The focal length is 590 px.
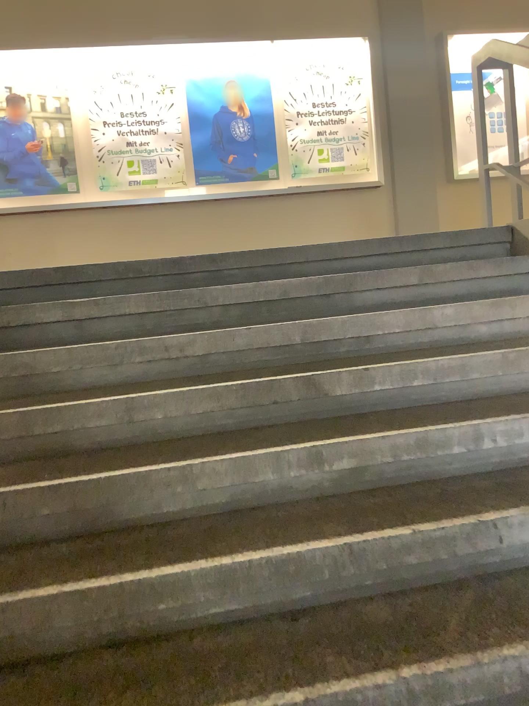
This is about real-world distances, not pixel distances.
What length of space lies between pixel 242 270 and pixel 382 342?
798mm

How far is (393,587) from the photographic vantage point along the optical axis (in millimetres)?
1458

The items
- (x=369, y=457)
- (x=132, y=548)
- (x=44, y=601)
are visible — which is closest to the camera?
(x=44, y=601)

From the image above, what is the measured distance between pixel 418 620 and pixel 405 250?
6.05 ft

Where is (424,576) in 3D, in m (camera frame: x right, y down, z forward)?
(0.40, 0.58, 1.47)

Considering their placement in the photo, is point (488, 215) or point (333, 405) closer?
point (333, 405)

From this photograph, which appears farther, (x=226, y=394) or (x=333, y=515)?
(x=226, y=394)

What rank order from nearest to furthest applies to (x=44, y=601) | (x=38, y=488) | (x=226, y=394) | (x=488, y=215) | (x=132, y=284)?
(x=44, y=601), (x=38, y=488), (x=226, y=394), (x=132, y=284), (x=488, y=215)

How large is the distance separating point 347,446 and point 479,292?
4.02 feet

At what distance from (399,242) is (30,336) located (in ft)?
5.66

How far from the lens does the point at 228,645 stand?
1.28m

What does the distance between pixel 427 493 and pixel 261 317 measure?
3.41ft

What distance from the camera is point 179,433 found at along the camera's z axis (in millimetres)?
1904

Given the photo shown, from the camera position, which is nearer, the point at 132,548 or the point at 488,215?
the point at 132,548

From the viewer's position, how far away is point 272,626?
4.40 ft

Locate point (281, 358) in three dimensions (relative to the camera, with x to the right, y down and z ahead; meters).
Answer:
(0.07, 0.05, 2.20)

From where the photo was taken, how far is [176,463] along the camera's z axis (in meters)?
1.63

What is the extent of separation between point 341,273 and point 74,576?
5.77 ft

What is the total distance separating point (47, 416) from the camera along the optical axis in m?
1.85

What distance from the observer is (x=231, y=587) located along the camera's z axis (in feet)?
4.54

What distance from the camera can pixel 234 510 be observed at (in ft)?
5.43

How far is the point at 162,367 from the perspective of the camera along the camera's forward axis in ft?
7.02

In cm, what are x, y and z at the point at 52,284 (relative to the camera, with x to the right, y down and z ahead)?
(-94, -27, 261)
